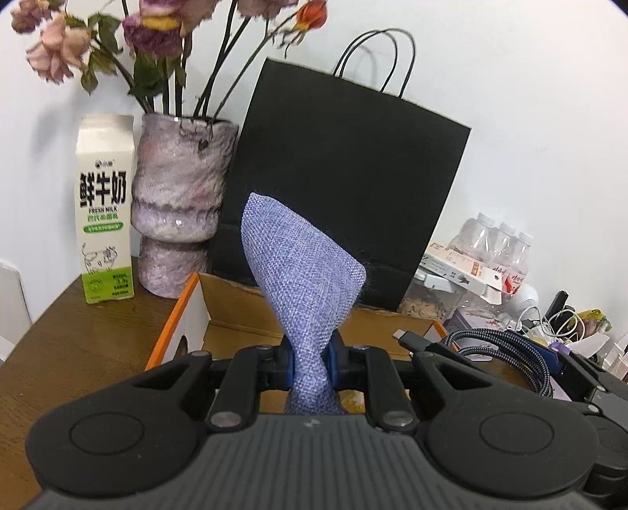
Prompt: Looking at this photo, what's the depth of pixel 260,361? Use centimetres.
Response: 9.8 cm

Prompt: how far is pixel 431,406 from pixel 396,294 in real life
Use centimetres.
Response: 31.3 cm

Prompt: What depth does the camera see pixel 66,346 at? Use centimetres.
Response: 22.9 cm

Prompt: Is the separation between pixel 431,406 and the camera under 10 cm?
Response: yes

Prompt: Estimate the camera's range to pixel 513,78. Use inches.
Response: 13.6 in

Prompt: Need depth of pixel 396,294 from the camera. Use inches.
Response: 14.7 in

